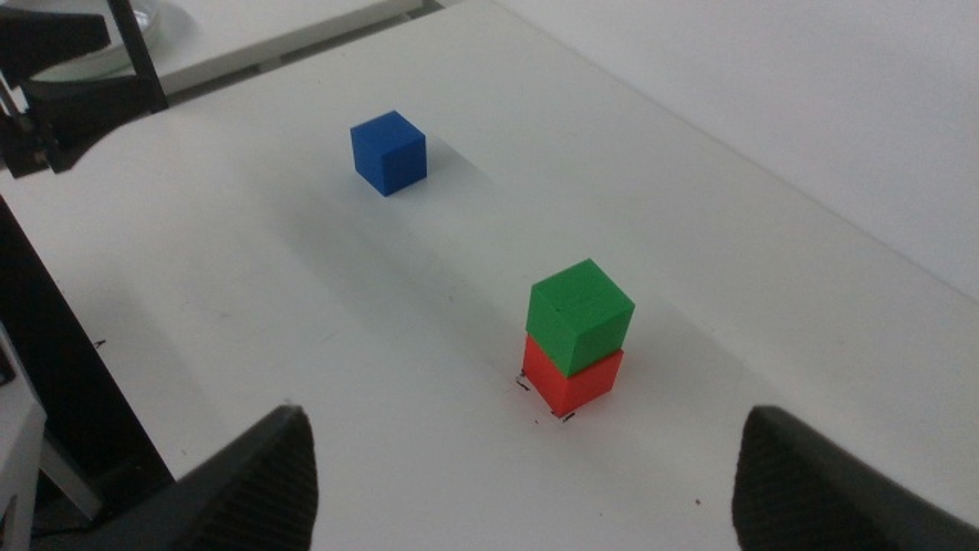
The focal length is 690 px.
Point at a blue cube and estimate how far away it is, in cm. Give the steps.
Pixel: (389, 140)
Endpoints: (373, 119), (406, 185)
Size in pixels = √((406 − 373)² + (185 − 119)²) = 74 px
Actual size ≈ 6.6 cm
Depth = focal length × actual size ÷ size in pixels = 690 × 6.6 ÷ 74 = 61.5 cm
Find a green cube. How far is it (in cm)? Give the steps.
Pixel: (578, 314)
Endpoints: (548, 279), (610, 353)
Size in pixels = √((610 − 548)² + (353 − 279)²) = 97 px
Actual size ≈ 6.7 cm
Depth = focal length × actual size ÷ size in pixels = 690 × 6.7 ÷ 97 = 47.7 cm
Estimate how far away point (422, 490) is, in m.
0.463
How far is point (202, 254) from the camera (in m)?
0.589
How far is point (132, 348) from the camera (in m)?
0.523
